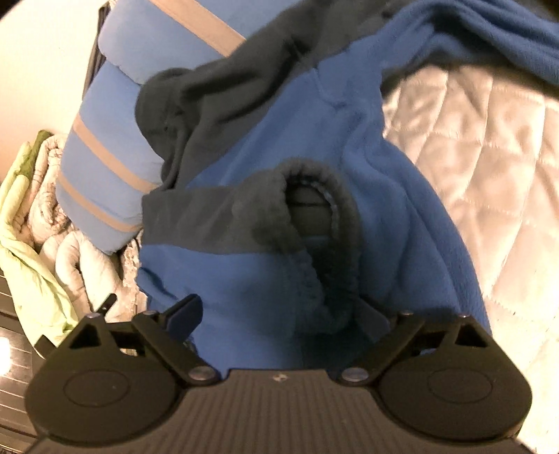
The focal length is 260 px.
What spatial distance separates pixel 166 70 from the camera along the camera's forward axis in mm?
314

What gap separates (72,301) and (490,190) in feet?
3.061

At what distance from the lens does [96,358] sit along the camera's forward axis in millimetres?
53

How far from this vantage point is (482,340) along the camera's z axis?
2.43 inches

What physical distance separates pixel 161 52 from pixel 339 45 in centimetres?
28.6

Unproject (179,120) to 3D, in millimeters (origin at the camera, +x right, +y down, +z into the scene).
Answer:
(-157, -189, 362)

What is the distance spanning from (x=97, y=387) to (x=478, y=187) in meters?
0.177

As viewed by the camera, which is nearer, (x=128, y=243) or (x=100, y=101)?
(x=100, y=101)

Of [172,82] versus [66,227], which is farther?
[66,227]

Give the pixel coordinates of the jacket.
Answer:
[279, 139]

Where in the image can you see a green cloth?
[10, 211]

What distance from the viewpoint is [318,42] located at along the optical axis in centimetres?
24.1

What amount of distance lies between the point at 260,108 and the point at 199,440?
1.167 feet

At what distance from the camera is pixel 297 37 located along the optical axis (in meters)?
0.247

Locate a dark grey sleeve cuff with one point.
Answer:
(314, 217)

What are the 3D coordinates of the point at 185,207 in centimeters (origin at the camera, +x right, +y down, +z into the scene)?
(-14.2, -5.0, 38.1)

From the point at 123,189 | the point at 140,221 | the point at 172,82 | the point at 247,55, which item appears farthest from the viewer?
the point at 140,221

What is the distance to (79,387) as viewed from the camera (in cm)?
4.1

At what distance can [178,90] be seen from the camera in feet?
1.036

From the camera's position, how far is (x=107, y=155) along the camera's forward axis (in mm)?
498
